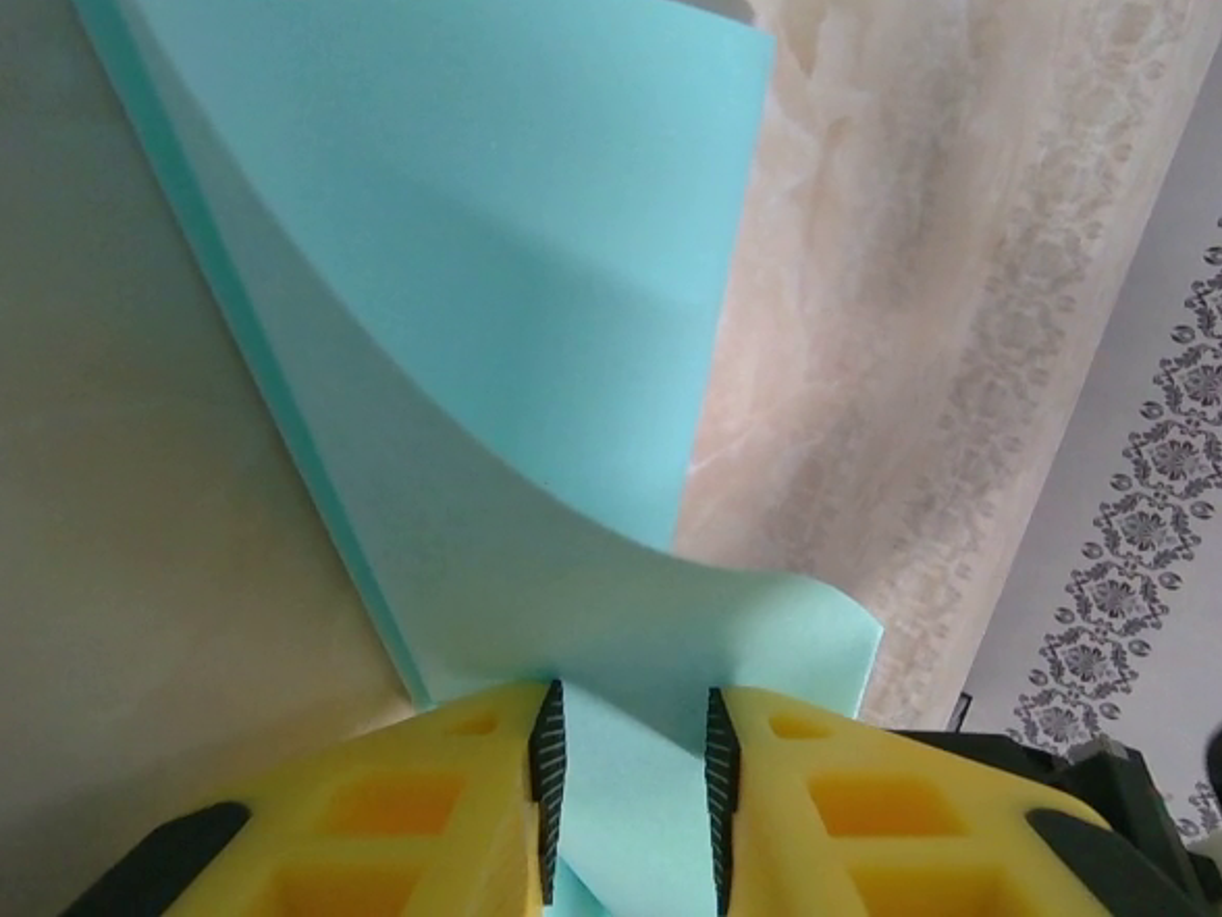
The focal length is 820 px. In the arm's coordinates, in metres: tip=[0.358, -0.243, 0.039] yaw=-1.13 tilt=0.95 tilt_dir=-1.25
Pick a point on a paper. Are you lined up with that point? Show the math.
Paper: pixel (452, 163)
Going straight down, the gripper lands at: (628, 717)
Gap right in the image ≈ 0.000 m
Gap up in the image ≈ 0.060 m
Image right, in the arm's axes = (cos(yaw), sin(yaw)) = (cos(-1.13), sin(-1.13)) = (0.427, -0.904)
Image up, in the arm's axes = (-sin(yaw), cos(yaw)) = (0.904, 0.427)
Move = gap right × image right + gap up × image up = 0.000 × (0.427, -0.904) + 0.060 × (0.904, 0.427) = (0.054, 0.026) m
Target = tip + move = (0.358, -0.243) + (0.054, 0.026) = (0.412, -0.217) m
Length of the move = √(0.054² + 0.026²) = 0.060 m
Lined up (within 0.02 m)? 0.060 ≥ 0.02, so no
